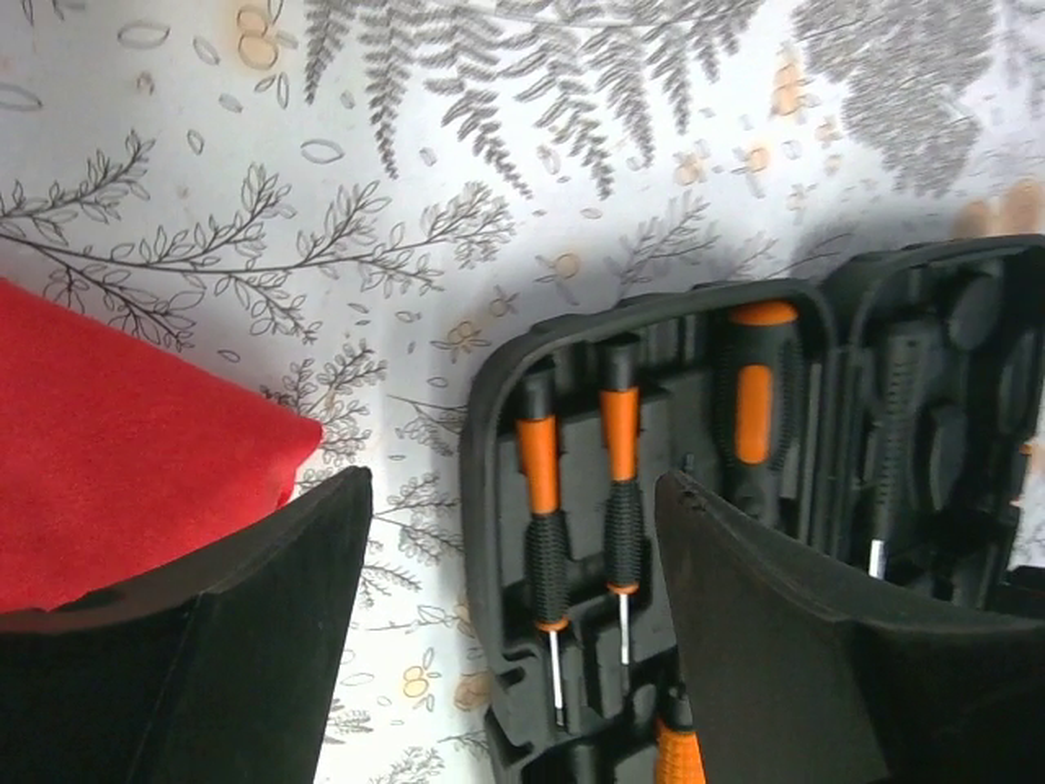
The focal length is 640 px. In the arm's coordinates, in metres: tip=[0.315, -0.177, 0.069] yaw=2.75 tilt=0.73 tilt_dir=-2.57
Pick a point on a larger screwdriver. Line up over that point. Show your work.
Larger screwdriver: pixel (534, 425)
Where the gripper would land: (426, 409)
Offset right in the picture ≈ 0.024 m
Offset up in the picture ≈ -0.001 m
Picture right, in the arm's axes = (cos(yaw), sin(yaw)) = (cos(2.75), sin(2.75)) = (-0.924, 0.382)
Picture up, in the arm's axes = (-sin(yaw), cos(yaw)) = (-0.382, -0.924)
Move = offset right × picture right + offset up × picture up = 0.024 × (-0.924, 0.382) + (-0.001) × (-0.382, -0.924) = (-0.022, 0.010) m
Target = tip + move = (0.315, -0.177) + (-0.022, 0.010) = (0.293, -0.167) m
Distance to move = √((-0.022)² + 0.010²) = 0.024 m
Already lined up (within 0.02 m)? 0.024 ≥ 0.02, so no
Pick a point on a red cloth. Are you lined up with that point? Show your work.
Red cloth: pixel (139, 458)
Where the gripper would land: (426, 409)
Offset right in the picture ≈ -0.077 m
Offset up in the picture ≈ 0.006 m (measured in the arm's xy plane; from this camera angle, the point appears below the landing spot)
Picture right, in the arm's axes = (cos(yaw), sin(yaw)) = (cos(2.75), sin(2.75)) = (-0.924, 0.382)
Picture up, in the arm's axes = (-sin(yaw), cos(yaw)) = (-0.382, -0.924)
Move = offset right × picture right + offset up × picture up = -0.077 × (-0.924, 0.382) + 0.006 × (-0.382, -0.924) = (0.069, -0.035) m
Target = tip + move = (0.315, -0.177) + (0.069, -0.035) = (0.384, -0.212) m
Distance to move = √(0.069² + (-0.035)²) = 0.077 m
Lined up (within 0.02 m)? 0.077 ≥ 0.02, so no
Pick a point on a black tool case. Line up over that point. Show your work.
Black tool case: pixel (964, 302)
Where the gripper would land: (426, 409)
Offset right in the picture ≈ 0.241 m
Offset up in the picture ≈ 0.022 m
Picture right, in the arm's axes = (cos(yaw), sin(yaw)) = (cos(2.75), sin(2.75)) = (-0.924, 0.382)
Picture up, in the arm's axes = (-sin(yaw), cos(yaw)) = (-0.382, -0.924)
Move = offset right × picture right + offset up × picture up = 0.241 × (-0.924, 0.382) + 0.022 × (-0.382, -0.924) = (-0.231, 0.072) m
Target = tip + move = (0.315, -0.177) + (-0.231, 0.072) = (0.084, -0.105) m
Distance to move = √((-0.231)² + 0.072²) = 0.242 m
Already lined up (within 0.02 m)? 0.242 ≥ 0.02, so no
